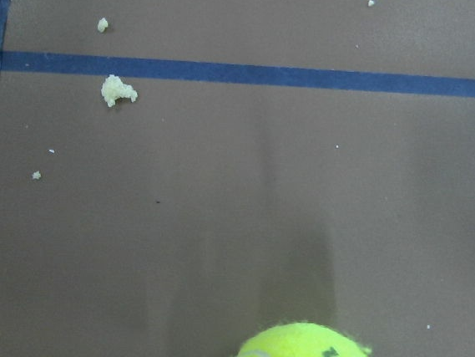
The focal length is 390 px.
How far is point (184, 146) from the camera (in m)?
0.18
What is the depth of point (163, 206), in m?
0.18
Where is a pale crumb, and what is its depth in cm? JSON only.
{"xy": [116, 91], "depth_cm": 18.4}
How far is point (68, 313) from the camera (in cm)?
17.2
